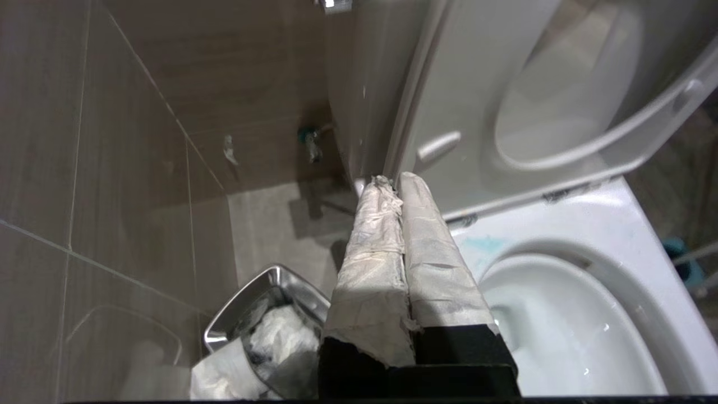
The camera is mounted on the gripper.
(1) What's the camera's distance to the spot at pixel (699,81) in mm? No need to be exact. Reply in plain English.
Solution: Looking through the camera, the spot at pixel (699,81) is about 386 millimeters away.
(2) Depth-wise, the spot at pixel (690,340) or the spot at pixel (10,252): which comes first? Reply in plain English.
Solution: Checking the spot at pixel (690,340) against the spot at pixel (10,252), the one with less depth is the spot at pixel (10,252).
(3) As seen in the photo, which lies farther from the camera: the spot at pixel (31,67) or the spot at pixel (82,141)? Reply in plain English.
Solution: Depth comparison of the spot at pixel (31,67) and the spot at pixel (82,141): the farther is the spot at pixel (82,141).
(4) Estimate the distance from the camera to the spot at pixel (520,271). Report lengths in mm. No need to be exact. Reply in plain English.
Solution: The camera sees the spot at pixel (520,271) at a depth of 575 millimeters.
